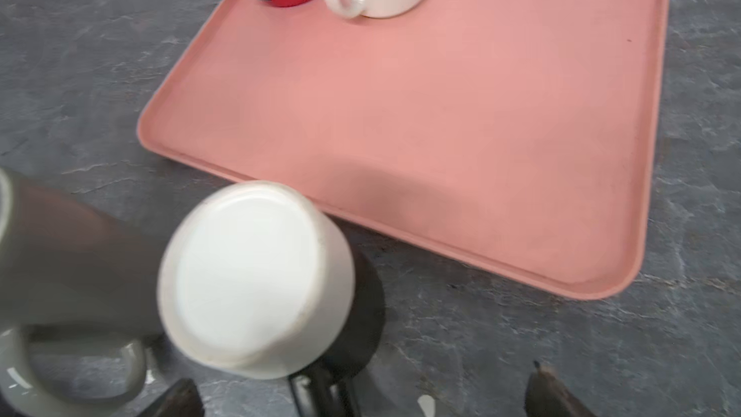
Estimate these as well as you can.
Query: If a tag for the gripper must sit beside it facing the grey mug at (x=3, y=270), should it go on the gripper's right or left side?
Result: left
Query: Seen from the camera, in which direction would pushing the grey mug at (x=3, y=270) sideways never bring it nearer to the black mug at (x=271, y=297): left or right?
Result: left
